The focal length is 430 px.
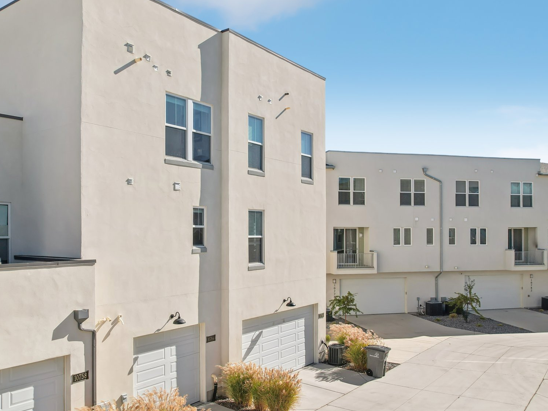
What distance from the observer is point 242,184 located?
39.8 ft

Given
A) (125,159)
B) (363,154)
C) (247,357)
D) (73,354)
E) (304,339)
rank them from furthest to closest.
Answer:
(363,154)
(304,339)
(247,357)
(125,159)
(73,354)

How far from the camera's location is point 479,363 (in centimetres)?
1510

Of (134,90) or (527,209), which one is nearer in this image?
(134,90)

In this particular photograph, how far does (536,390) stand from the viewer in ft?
40.4

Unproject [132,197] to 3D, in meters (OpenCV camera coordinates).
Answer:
(-3.16, -0.17, 9.43)

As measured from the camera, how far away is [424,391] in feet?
40.3

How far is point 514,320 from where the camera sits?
2373 centimetres

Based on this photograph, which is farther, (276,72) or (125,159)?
(276,72)

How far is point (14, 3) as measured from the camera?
10281 millimetres

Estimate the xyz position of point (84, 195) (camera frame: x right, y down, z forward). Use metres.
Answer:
(-3.84, -0.21, 8.50)

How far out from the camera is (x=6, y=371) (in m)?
7.10

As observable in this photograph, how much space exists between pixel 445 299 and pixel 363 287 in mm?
5219

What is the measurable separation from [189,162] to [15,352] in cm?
573

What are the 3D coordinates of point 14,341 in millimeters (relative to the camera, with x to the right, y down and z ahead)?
(-4403, 2308, 6975)

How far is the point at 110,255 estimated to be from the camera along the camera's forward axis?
8869 millimetres

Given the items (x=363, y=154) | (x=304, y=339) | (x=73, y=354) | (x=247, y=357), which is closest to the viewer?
(x=73, y=354)

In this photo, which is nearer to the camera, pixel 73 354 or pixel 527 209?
pixel 73 354

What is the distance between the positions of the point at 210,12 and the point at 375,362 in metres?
11.7

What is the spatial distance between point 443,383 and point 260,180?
814 cm

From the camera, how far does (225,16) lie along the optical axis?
1346cm

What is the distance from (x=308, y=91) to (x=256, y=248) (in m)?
5.97

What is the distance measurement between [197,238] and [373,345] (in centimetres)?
704
